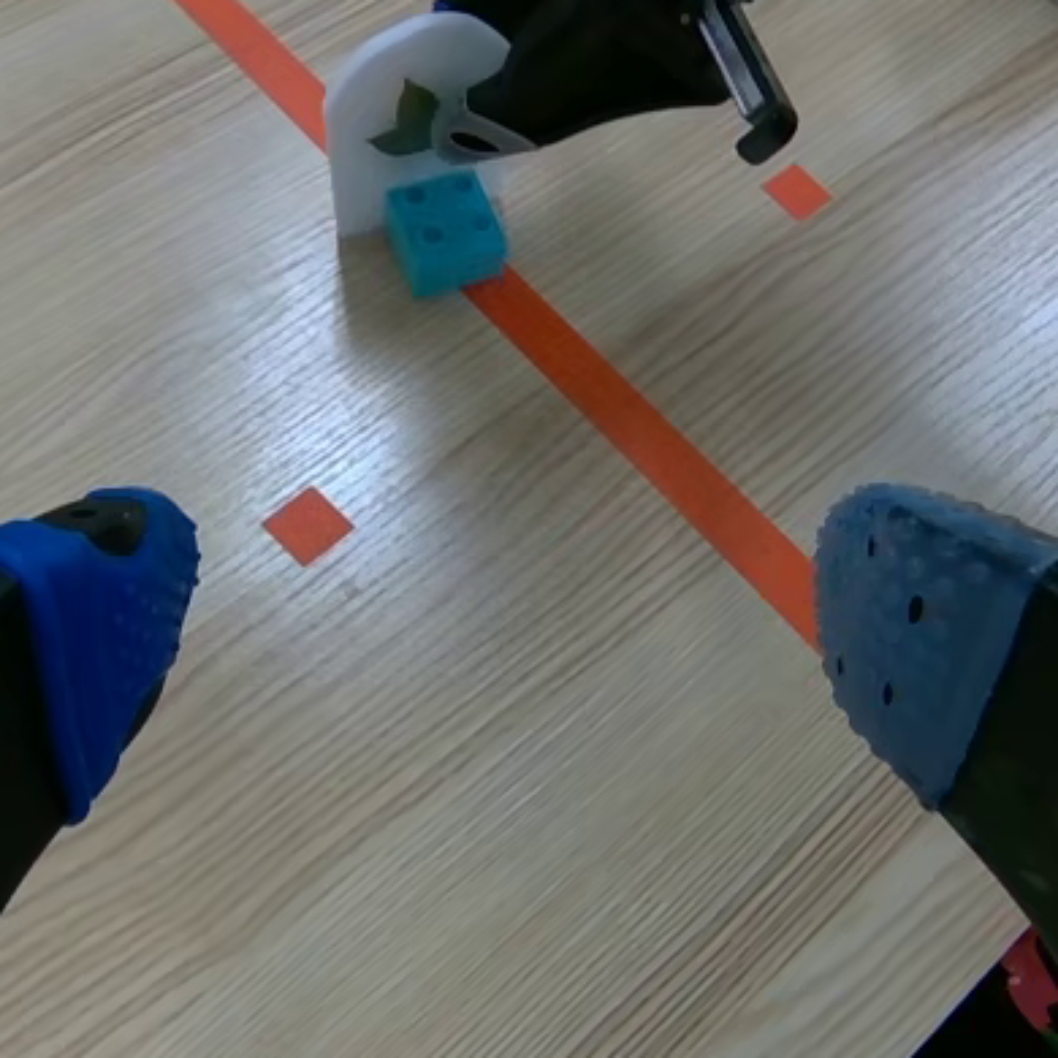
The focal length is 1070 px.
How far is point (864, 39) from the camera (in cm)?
41.2
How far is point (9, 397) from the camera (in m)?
0.336
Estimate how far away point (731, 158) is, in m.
0.385
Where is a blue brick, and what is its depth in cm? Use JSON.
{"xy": [446, 231], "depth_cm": 34.5}
